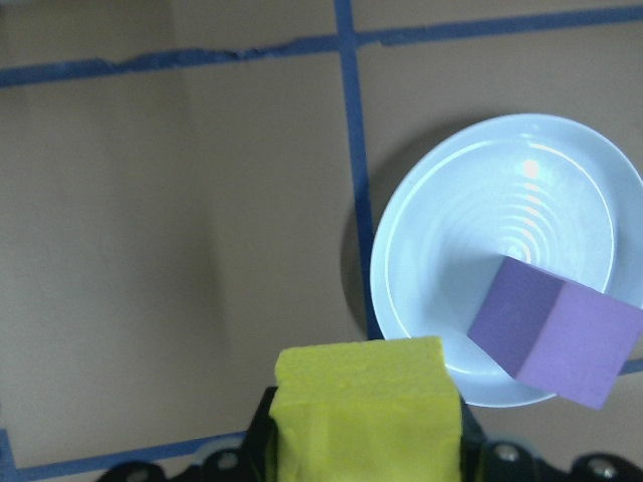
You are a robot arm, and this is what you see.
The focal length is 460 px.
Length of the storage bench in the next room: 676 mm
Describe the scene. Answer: A gripper at the bottom of the view is holding a yellow-green block above a beige surface marked with blue lines. On the right, a purple block sits on a pale blue round plate.
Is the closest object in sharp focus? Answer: No, the closest object looks soft and slightly blurred.
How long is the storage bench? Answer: The storage bench is 676 mm long.
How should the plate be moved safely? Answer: Take the purple block off first, then lift the plate by its rim and keep it level.
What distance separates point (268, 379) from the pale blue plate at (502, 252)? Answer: 17.2 centimeters.
